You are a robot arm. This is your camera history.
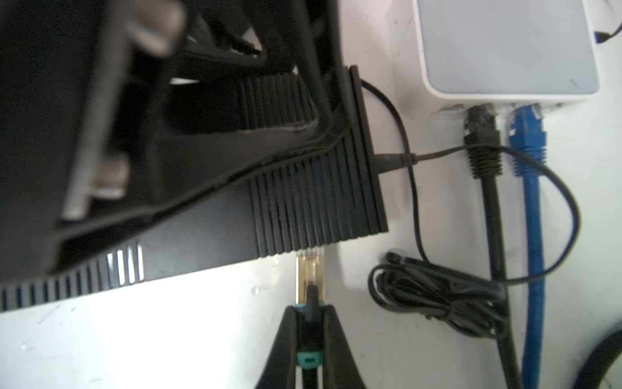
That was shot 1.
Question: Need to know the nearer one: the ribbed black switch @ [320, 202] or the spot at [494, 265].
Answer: The ribbed black switch @ [320, 202].

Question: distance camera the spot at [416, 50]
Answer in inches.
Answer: 4.3 in.

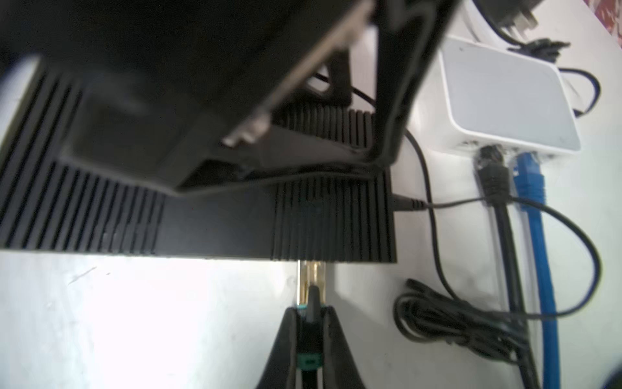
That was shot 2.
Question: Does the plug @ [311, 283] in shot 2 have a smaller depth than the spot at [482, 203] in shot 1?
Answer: Yes.

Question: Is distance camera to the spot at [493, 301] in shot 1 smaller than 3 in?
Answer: No.

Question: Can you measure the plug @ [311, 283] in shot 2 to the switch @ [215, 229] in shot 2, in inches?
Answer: 1.7 in.

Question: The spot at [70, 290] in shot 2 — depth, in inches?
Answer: 3.4 in.

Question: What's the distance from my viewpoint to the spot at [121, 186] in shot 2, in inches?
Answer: 3.0 in.

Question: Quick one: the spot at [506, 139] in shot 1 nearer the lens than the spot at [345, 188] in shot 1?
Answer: No.

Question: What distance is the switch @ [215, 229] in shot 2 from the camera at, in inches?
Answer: 3.1 in.

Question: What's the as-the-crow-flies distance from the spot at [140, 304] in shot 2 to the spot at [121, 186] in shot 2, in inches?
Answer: 1.9 in.

